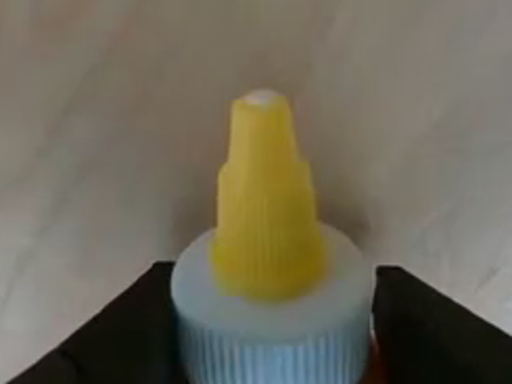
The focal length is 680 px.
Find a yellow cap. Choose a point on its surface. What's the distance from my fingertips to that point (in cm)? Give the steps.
Where the fingertips would meet: pixel (271, 296), depth: about 11.0 cm
Yellow cap: pixel (270, 257), depth: about 8.6 cm
Ahead = object depth - fingertip depth = 8.6 - 11.0 = -2.4 cm
Right of the fingertips: about -0.2 cm
Down from the fingertips: about -0.9 cm
Total distance = sqrt(ahead^2 + right^2 + down^2) = sqrt((-2.4)^2 + (-0.2)^2 + (-0.9)^2) = 2.6 cm
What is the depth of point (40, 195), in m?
0.108
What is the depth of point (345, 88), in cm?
9.6
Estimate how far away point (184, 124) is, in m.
0.099
